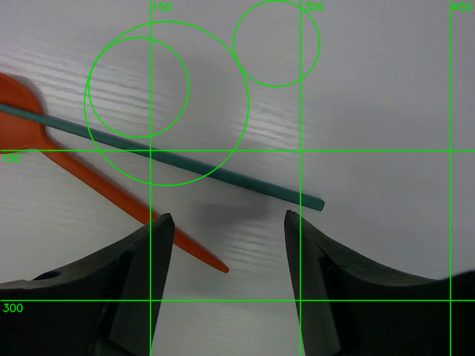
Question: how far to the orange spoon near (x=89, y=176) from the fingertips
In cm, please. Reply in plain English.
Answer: That's about 9 centimetres.

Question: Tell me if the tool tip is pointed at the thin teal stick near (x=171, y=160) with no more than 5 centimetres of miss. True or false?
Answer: True

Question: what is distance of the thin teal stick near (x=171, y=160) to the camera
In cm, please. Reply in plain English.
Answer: The camera is 18 centimetres from the thin teal stick near (x=171, y=160).

